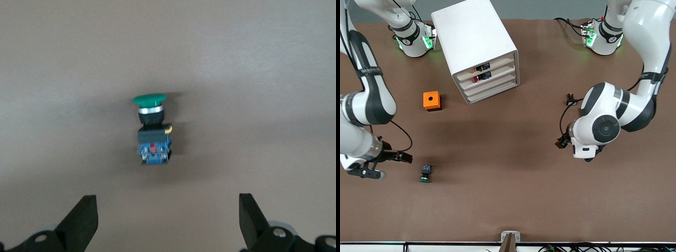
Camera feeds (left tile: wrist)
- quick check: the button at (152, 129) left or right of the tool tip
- From what I can see, left.
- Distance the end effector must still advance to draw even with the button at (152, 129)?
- 4.9 in forward.
